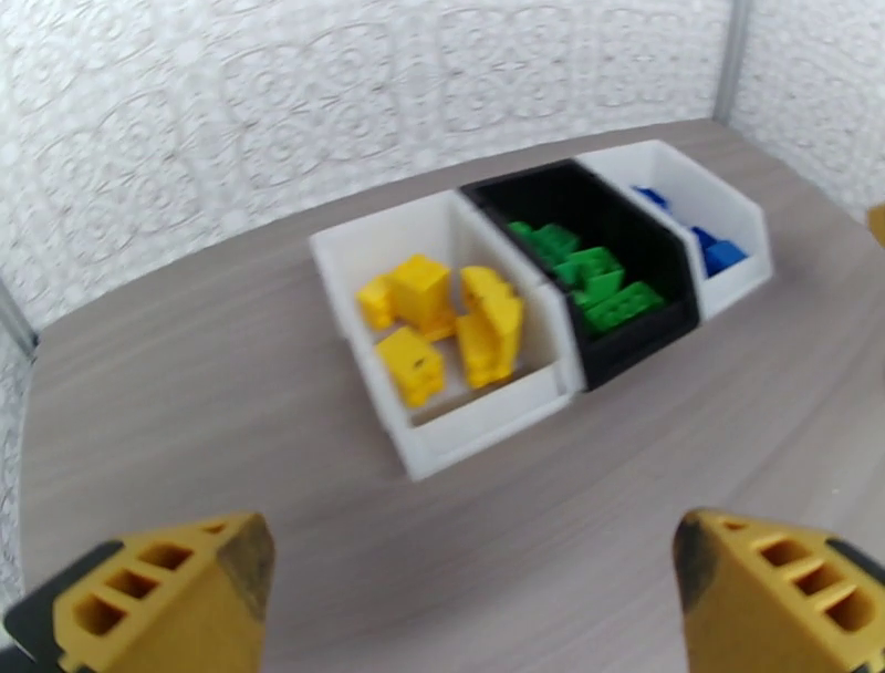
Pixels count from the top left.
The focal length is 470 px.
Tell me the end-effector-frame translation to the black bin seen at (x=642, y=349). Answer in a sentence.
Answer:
Measured from the fingertips in the gripper frame, the black bin seen at (x=642, y=349) lies 122 mm to the right, 71 mm down and 200 mm forward.
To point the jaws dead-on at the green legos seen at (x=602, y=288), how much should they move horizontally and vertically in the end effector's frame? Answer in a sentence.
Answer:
To center the green legos seen at (x=602, y=288) on the tool axis, the gripper moves 105 mm to the right and 49 mm down.
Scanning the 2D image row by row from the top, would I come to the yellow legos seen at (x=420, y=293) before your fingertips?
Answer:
Yes.
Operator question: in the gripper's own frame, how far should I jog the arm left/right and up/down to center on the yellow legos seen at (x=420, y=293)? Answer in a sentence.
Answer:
The sideways and vertical offset from the gripper's axis to the yellow legos seen at (x=420, y=293) is 29 mm to the left and 44 mm down.
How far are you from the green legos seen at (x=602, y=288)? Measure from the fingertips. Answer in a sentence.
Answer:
The distance separating the green legos seen at (x=602, y=288) from the fingertips is 280 mm.
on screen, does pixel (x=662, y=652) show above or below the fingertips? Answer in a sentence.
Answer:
In the photo, pixel (x=662, y=652) is below the fingertips.
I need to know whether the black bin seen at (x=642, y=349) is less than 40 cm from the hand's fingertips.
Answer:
yes
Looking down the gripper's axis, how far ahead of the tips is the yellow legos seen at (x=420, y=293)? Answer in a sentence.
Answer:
The forward offset of the yellow legos seen at (x=420, y=293) from the gripper's fingertips along the gripper's pointing direction is 233 mm.
